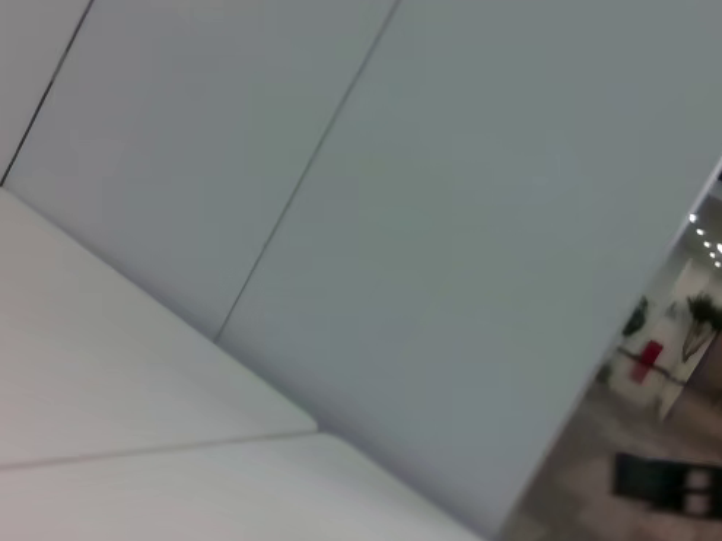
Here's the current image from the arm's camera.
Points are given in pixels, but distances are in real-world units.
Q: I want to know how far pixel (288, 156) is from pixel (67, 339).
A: Somewhere around 326 mm.
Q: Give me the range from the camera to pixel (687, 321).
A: About 4752 mm from the camera.
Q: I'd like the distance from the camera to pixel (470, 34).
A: The camera is 898 mm from pixel (470, 34).
